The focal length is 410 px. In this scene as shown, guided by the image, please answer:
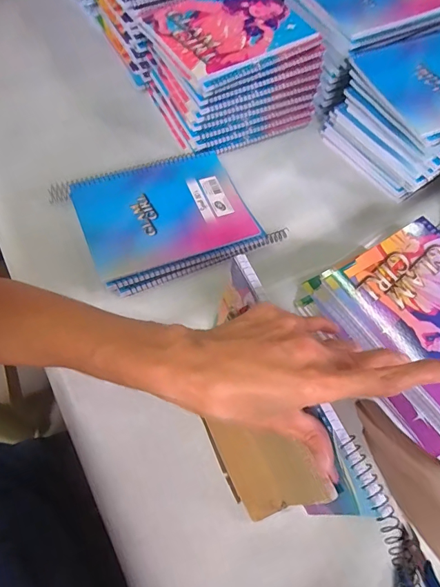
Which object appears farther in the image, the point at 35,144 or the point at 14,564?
the point at 35,144

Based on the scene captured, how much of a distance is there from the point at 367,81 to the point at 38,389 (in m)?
1.163

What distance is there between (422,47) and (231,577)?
2.138ft

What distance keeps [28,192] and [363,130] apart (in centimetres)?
45.7

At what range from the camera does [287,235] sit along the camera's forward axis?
521 mm

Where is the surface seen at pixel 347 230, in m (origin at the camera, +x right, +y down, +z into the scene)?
(0.166, -0.083, 0.547)

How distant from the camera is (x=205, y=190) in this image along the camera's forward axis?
1.703ft

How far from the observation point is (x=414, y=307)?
1.317ft

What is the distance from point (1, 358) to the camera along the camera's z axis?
29.8 cm

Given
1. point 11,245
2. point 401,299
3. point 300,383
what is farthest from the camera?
point 11,245

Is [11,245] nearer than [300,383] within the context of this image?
No

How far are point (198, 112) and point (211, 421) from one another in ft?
1.263

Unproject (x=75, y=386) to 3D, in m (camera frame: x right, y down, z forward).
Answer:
(-0.147, 0.094, 0.403)

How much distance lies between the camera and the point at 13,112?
0.552m

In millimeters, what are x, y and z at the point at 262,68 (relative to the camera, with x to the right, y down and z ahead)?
(54, -295, 533)

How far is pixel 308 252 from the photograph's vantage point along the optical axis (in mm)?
520

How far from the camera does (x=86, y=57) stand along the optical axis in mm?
614

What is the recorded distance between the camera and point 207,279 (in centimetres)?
49.4

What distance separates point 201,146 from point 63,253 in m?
0.245

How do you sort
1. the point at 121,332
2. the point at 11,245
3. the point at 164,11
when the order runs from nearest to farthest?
the point at 121,332 → the point at 11,245 → the point at 164,11

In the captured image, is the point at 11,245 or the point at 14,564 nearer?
the point at 14,564

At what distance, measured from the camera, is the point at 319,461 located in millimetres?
270

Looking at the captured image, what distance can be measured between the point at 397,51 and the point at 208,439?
1.751 ft
